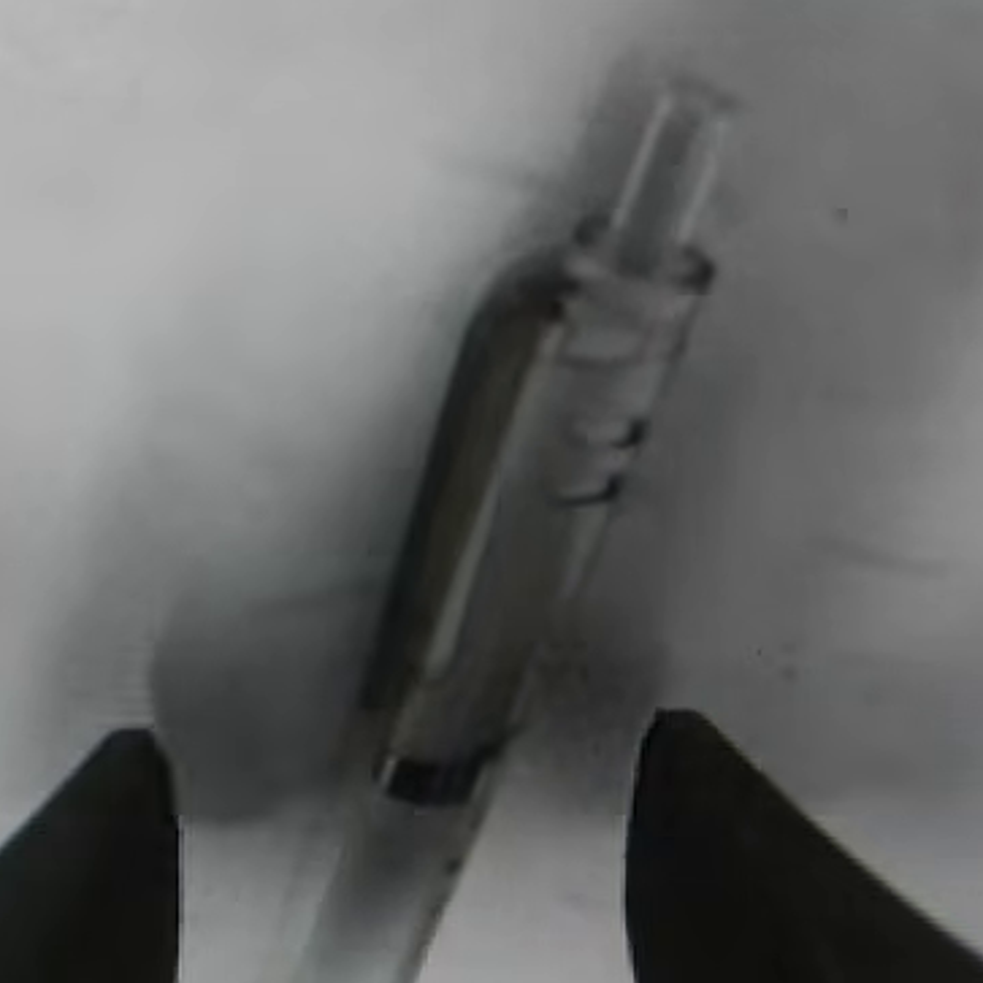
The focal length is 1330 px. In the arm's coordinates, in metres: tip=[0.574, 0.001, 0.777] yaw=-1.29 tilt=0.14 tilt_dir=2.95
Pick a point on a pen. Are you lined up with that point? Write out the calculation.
Pen: pixel (483, 683)
Going straight down, the gripper lands at: (409, 793)
Error right in the image ≈ 0.006 m
Error up in the image ≈ 0.014 m
Image right, in the arm's axes = (cos(yaw), sin(yaw)) = (cos(-1.29), sin(-1.29)) = (0.277, -0.961)
Image up, in the arm's axes = (-sin(yaw), cos(yaw)) = (0.961, 0.277)
Move = error right × image right + error up × image up = 0.006 × (0.277, -0.961) + 0.014 × (0.961, 0.277) = (0.015, -0.002) m
New position = tip + move = (0.574, 0.001) + (0.015, -0.002) = (0.589, -0.001) m
Length of the move = √(0.015² + (-0.002)²) = 0.015 m
Lined up (within 0.02 m)? 0.015 < 0.02, so yes
